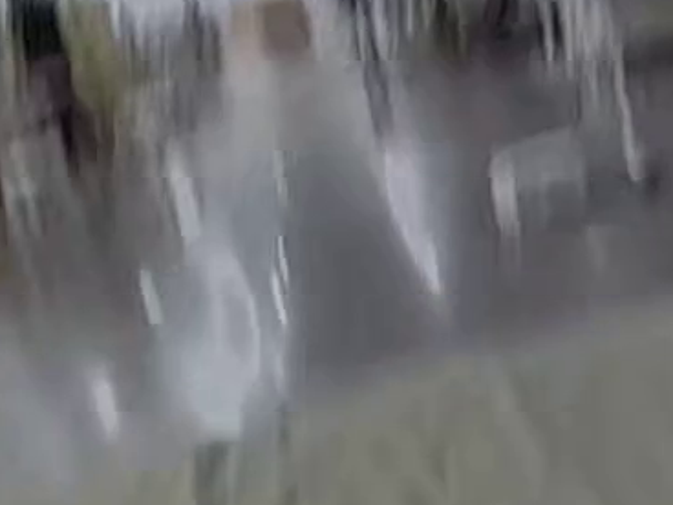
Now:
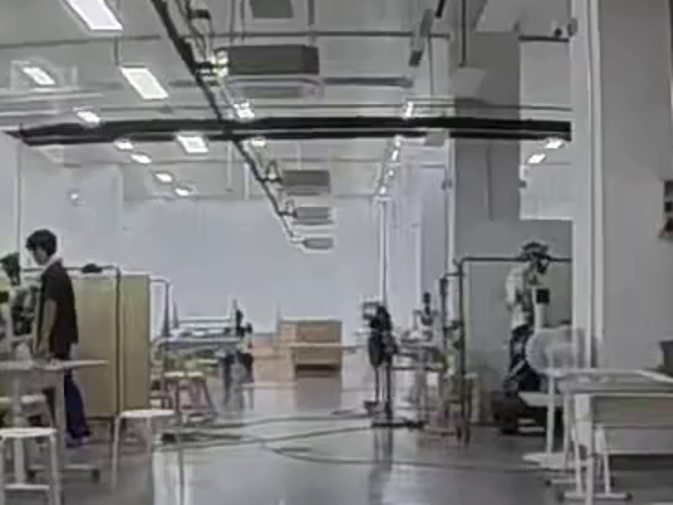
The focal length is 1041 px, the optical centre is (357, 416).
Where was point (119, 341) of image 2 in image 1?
[90, 52]
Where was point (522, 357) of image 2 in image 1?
out of view
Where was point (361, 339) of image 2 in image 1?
out of view
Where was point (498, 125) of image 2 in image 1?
out of view
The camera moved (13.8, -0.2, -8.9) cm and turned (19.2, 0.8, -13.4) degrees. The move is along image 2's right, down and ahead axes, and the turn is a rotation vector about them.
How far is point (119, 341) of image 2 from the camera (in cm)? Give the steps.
In image 1: (90, 52)
Lens distortion: too large to triangulate
Depth ≈ 713.1 cm
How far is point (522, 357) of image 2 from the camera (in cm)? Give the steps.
In image 1: out of view, so can't triangulate
Depth ≈ 768.1 cm
